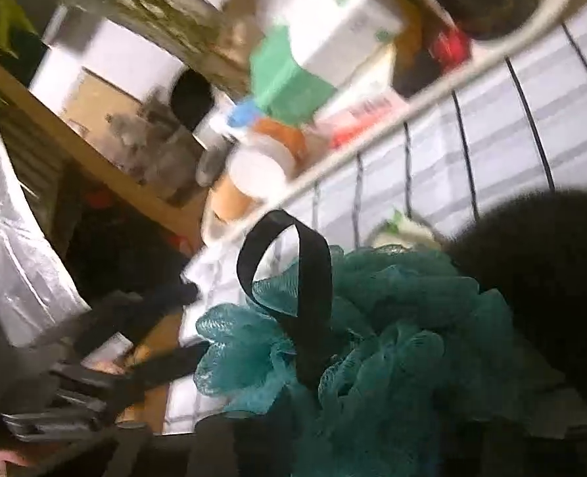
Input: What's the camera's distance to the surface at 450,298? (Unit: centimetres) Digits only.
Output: 14.4
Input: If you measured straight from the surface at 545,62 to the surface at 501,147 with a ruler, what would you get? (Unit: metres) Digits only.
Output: 0.070
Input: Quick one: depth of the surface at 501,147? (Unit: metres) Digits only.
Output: 0.271
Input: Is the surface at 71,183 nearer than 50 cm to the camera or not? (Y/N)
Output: N
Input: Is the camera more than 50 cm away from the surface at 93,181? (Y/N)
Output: Y
